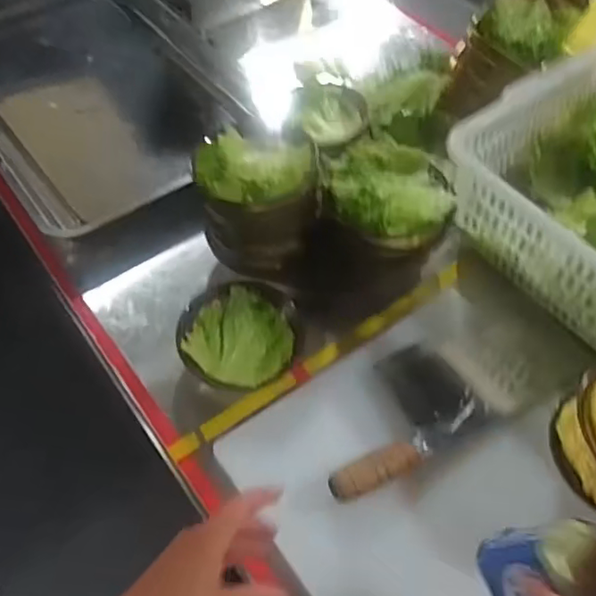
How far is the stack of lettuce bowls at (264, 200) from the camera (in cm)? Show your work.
Edge pixels: (237, 131), (237, 271)
True span ≈ 16.8 cm
Span in pixels = 271 − 131 = 140 px
Focal length ≈ 580 px
Depth = focal length × true span ÷ span in pixels = 580 × 16.8 ÷ 140 = 69.6 cm
